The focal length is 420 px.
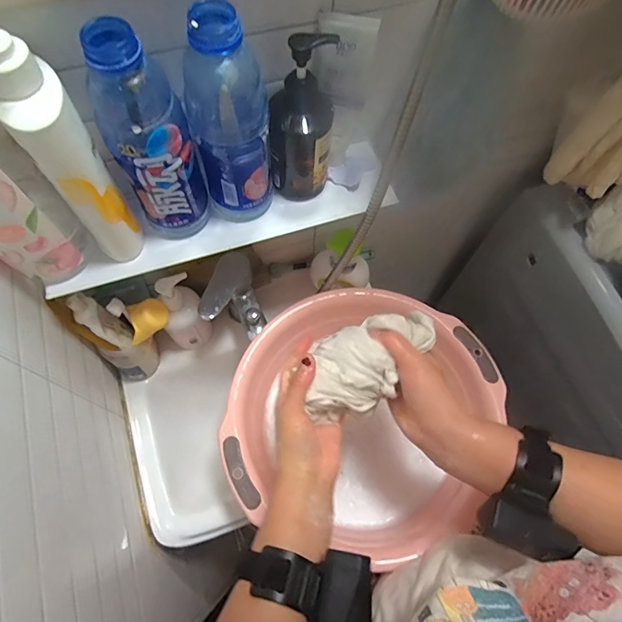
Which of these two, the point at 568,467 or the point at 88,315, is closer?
the point at 568,467

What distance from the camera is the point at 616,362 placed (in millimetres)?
646

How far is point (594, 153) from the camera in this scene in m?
0.53

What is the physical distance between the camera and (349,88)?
42.3 cm

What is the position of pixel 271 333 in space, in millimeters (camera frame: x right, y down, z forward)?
(-55, 31, 586)

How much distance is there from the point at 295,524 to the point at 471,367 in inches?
12.61

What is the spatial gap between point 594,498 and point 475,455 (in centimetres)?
9.9

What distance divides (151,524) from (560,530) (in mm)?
512

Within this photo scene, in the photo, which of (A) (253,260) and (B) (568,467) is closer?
(B) (568,467)

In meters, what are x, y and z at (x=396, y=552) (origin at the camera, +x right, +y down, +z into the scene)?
(0.098, 0.277, 0.485)

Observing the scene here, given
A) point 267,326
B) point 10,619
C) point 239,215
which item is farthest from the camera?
point 267,326

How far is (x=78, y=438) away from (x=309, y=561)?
0.948ft

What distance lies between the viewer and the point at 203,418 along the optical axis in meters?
0.75

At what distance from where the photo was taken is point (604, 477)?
14.25 inches

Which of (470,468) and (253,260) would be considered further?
(253,260)

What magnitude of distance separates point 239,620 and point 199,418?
0.44 meters

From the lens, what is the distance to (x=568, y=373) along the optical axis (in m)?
0.76

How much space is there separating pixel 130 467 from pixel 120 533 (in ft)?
0.36

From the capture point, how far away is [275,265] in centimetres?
72.5

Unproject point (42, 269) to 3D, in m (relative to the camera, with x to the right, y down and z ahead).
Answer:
(-0.261, -0.040, 0.411)

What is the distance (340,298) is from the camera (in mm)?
602

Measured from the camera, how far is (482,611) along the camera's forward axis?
315 millimetres

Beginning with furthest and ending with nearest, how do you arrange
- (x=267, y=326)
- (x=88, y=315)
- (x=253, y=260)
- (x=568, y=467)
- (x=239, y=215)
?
(x=253, y=260)
(x=267, y=326)
(x=88, y=315)
(x=239, y=215)
(x=568, y=467)
